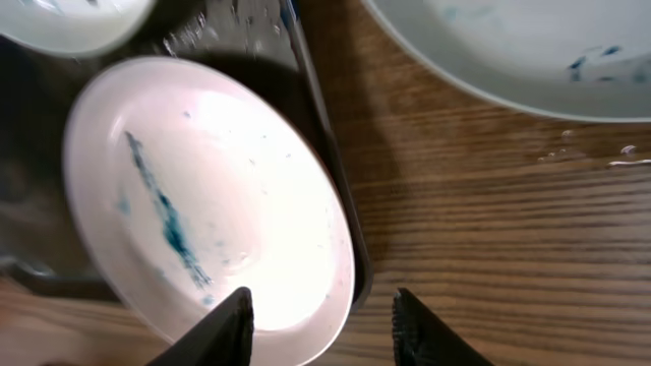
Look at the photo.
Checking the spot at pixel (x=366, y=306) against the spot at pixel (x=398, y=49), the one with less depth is the spot at pixel (x=398, y=49).
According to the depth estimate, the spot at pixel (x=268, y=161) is 16.5 centimetres from the camera.
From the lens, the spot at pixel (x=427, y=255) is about 16.5 centimetres away.
